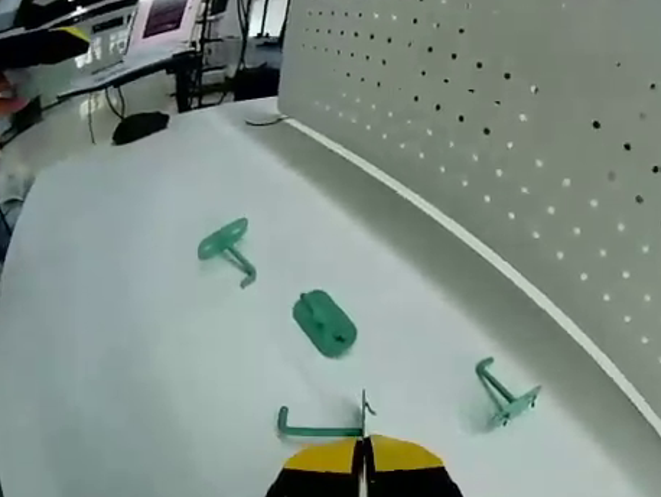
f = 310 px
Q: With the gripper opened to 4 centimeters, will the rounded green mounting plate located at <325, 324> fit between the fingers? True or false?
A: true
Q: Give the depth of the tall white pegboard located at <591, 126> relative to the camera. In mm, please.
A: 140 millimeters
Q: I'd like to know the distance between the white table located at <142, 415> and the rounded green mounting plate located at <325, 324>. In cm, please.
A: 12 centimeters
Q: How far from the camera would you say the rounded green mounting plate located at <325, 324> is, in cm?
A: 17 centimeters
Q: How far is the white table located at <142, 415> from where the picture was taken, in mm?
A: 120 millimeters
